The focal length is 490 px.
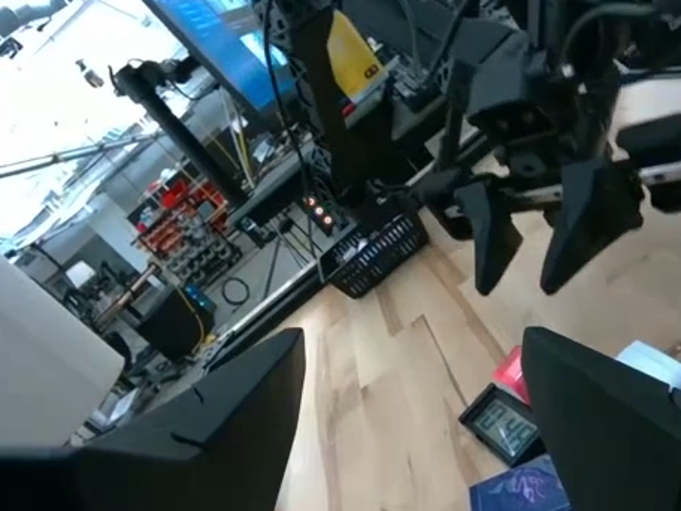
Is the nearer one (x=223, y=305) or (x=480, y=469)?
(x=480, y=469)

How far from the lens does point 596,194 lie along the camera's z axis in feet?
0.878

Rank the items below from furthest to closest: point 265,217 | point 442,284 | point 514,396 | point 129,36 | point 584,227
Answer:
1. point 129,36
2. point 265,217
3. point 442,284
4. point 514,396
5. point 584,227

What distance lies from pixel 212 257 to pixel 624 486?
14.153 ft

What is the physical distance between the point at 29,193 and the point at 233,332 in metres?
3.741

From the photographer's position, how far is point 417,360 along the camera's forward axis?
42.9 cm

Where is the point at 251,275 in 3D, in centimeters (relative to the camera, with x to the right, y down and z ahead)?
(-77.5, 17.9, 432.8)

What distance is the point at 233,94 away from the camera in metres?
0.968

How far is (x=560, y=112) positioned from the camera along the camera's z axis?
28.7 cm

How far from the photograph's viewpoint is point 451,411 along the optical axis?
344 millimetres

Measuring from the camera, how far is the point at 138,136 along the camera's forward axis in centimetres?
390.1

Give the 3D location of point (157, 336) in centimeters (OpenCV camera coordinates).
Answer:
(-153.2, 68.6, 415.8)

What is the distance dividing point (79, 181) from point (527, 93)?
4.244 metres

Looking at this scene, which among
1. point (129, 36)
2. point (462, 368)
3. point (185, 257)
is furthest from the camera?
point (185, 257)

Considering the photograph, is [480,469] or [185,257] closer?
[480,469]

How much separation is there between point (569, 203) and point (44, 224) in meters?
4.376

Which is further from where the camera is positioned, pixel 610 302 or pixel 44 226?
pixel 44 226

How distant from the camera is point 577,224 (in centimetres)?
26.7

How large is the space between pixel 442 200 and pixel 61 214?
166.25 inches

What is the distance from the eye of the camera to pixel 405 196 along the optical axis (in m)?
0.626

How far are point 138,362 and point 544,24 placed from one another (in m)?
4.560

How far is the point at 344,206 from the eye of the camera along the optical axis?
732mm

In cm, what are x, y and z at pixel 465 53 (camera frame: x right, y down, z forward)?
(10.0, -16.2, 38.1)
